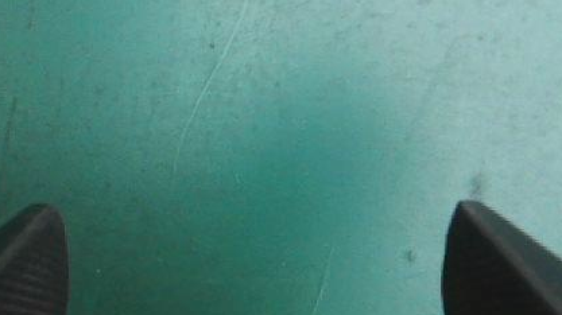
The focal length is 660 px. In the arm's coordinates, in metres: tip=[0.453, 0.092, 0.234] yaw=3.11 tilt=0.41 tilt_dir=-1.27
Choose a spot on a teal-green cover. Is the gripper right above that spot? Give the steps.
Teal-green cover: pixel (244, 26)
Going straight down, the gripper lands at: (296, 164)
Offset right in the picture ~ -0.023 m
Offset up in the picture ~ 0.056 m
Picture right, in the arm's axes = (cos(yaw), sin(yaw)) = (cos(3.11), sin(3.11)) = (-1.000, 0.032)
Picture up, in the arm's axes = (-sin(yaw), cos(yaw)) = (-0.032, -1.000)
Move = offset right * picture right + offset up * picture up = -0.023 * (-1.000, 0.032) + 0.056 * (-0.032, -1.000) = (0.021, -0.057) m
New position = tip + move = (0.453, 0.092) + (0.021, -0.057) = (0.474, 0.035) m
Distance to move = sqrt(0.021**2 + (-0.057)**2) = 0.061 m
Lined up (within 0.02 m)? 0.061 >= 0.02, so no
